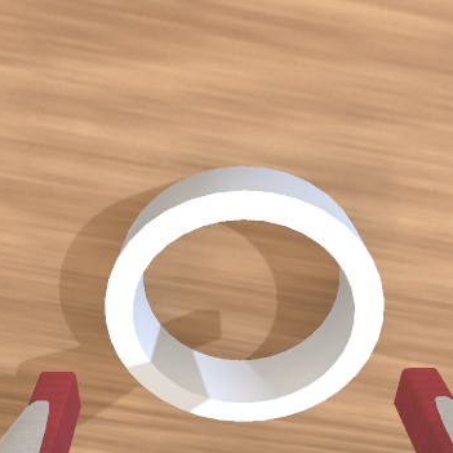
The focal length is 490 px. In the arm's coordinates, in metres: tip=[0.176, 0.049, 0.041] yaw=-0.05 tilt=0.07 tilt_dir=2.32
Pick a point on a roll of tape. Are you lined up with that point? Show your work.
Roll of tape: at (262, 377)
Going straight down, the gripper lands at: (234, 273)
Error right in the picture ≈ 0.012 m
Error up in the picture ≈ -0.040 m
Picture right, in the arm's axes = (cos(yaw), sin(yaw)) = (cos(-0.05), sin(-0.05)) = (0.999, -0.050)
Picture up, in the arm's axes = (-sin(yaw), cos(yaw)) = (0.050, 0.999)
Move = error right * picture right + error up * picture up = 0.012 * (0.999, -0.050) + (-0.040) * (0.050, 0.999) = (0.010, -0.041) m
Goal = tip + move = (0.176, 0.049) + (0.010, -0.041) = (0.186, 0.008) m
Length of the move = sqrt(0.010^2 + (-0.041)^2) = 0.042 m
Lined up (within 0.02 m)? 0.042 >= 0.02, so no
